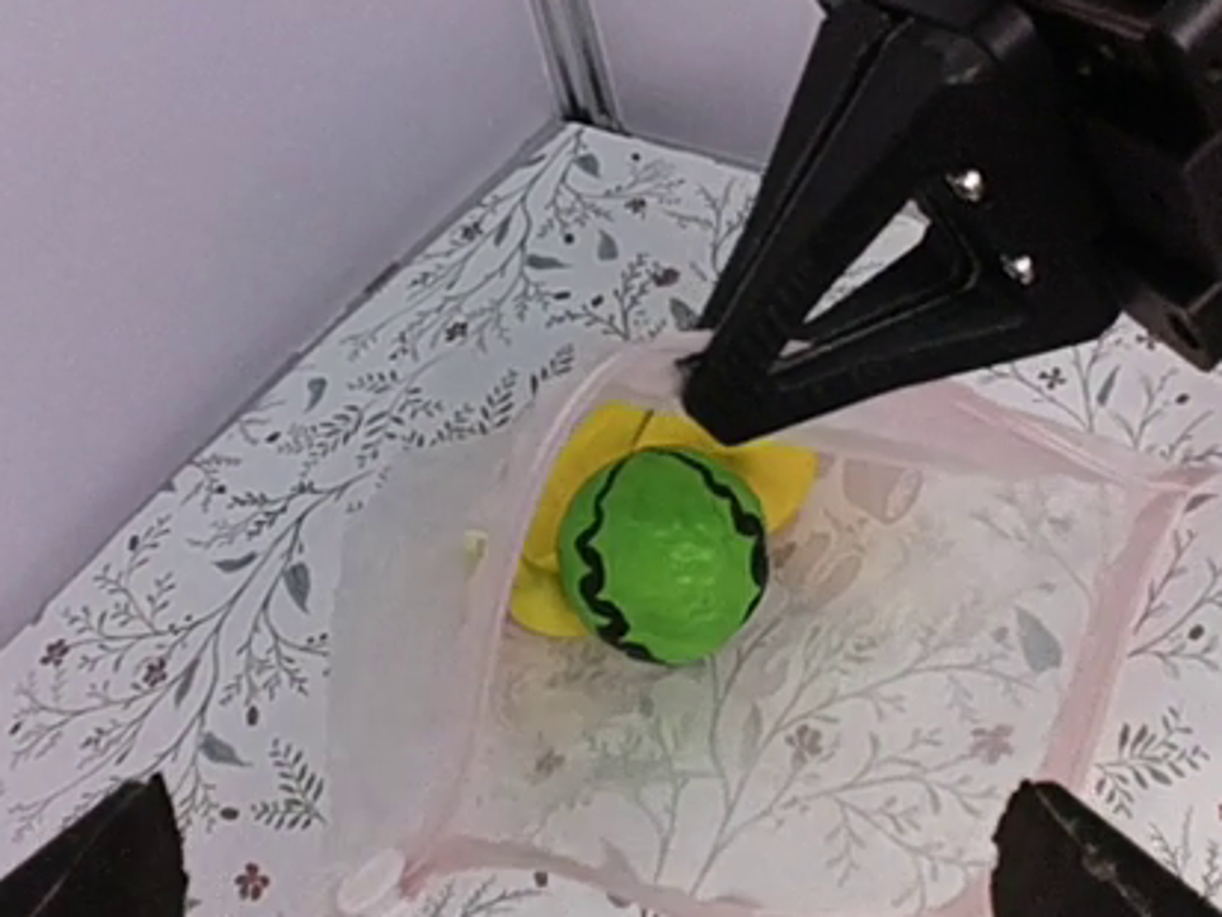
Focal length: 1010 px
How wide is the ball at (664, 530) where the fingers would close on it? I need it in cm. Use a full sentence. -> To grasp the ball at (664, 530), the gripper must open about 7.4 cm.
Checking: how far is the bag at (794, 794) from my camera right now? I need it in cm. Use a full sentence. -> The bag at (794, 794) has a depth from the camera of 36.2 cm.
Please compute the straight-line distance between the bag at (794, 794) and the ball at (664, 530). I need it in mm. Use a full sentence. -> The bag at (794, 794) and the ball at (664, 530) are 126 mm apart.
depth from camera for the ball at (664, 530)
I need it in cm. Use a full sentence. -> In camera coordinates, the ball at (664, 530) has a depth of 34.2 cm.
